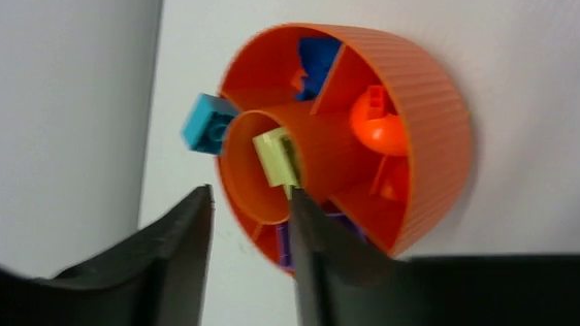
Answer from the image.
### In this picture, the blue brick near [212, 116] is left of the gripper or right?
A: right
B: left
B

### how far ahead along the gripper direction is the blue brick near [212, 116]
A: 3.5 inches
B: 7.2 inches
A

